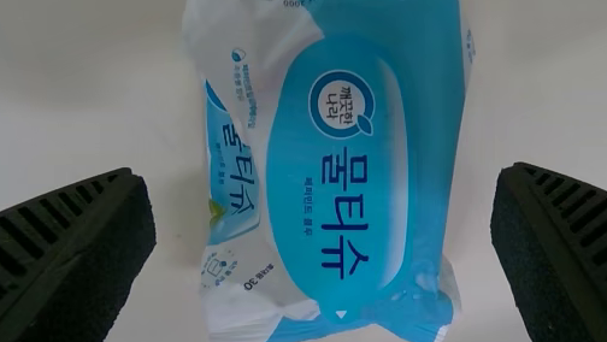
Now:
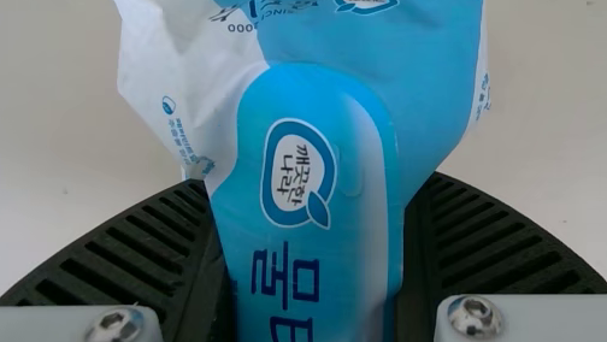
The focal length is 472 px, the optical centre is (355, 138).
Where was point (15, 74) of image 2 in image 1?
out of view
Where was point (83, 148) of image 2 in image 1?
[129, 6]
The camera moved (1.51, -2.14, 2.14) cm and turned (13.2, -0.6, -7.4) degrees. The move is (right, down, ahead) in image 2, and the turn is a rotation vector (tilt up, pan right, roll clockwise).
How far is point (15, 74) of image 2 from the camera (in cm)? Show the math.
Match in image 1: out of view, so can't triangulate
Estimated depth ≈ 15.4 cm
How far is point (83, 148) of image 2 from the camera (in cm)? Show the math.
Match in image 1: (129, 6)
Lens distortion: small
With the camera's turn undone = (129, 6) rotated by (-13.2, 0.6, 7.4) degrees = (156, 92)
Shift in x = 156 - 83 = 73 px
Pixels from centre = 156 - 355 = -199 px
Depth = (focal length * move right - pixels from centre * move ahead) / shift = (472 * 1.51 - (-199) * 2.14) / 73 = (712.72 - (-425.86)) / 73 = 1138.58 / 73 = 15.6 cm
